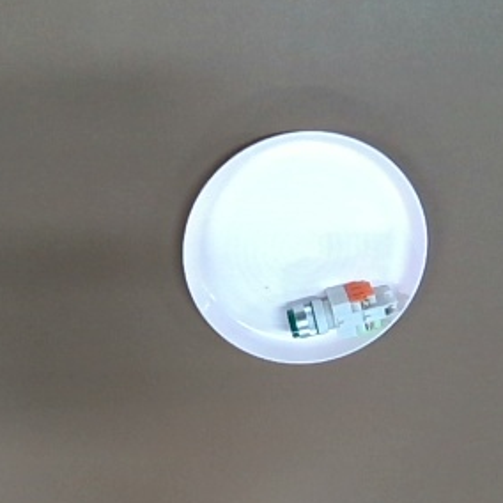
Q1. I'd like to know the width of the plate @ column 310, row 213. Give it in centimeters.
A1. approximately 18.6 centimeters

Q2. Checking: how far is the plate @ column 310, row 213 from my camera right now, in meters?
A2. approximately 0.523 meters

